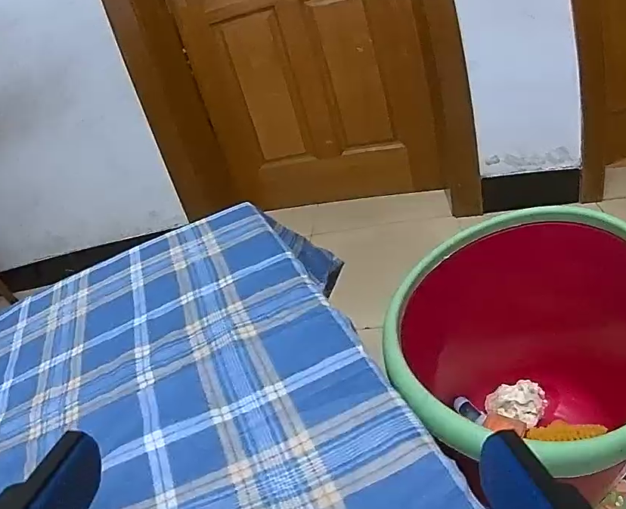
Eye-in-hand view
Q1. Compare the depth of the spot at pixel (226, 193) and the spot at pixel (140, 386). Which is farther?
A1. the spot at pixel (226, 193)

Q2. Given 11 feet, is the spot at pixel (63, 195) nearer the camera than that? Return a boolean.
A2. true

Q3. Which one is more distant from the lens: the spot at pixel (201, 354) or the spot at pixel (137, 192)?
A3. the spot at pixel (137, 192)

